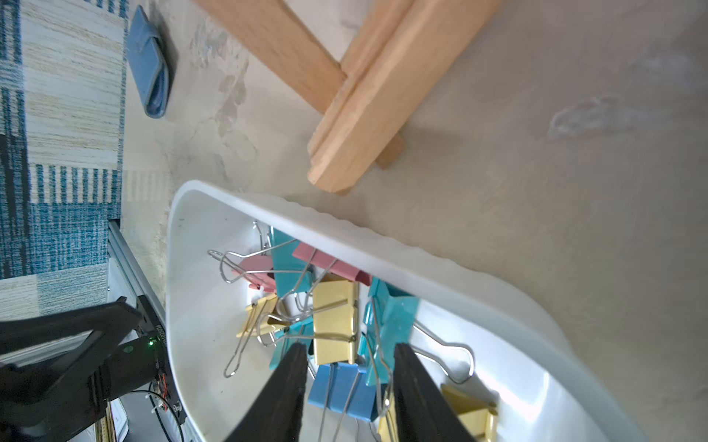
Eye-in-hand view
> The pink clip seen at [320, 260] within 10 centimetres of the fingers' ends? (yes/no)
Yes
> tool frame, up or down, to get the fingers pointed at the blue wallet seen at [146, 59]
Up
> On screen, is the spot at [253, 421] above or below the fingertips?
Below
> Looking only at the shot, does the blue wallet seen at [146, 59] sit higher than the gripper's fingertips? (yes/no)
Yes
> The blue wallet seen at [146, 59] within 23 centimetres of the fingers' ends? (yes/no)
No
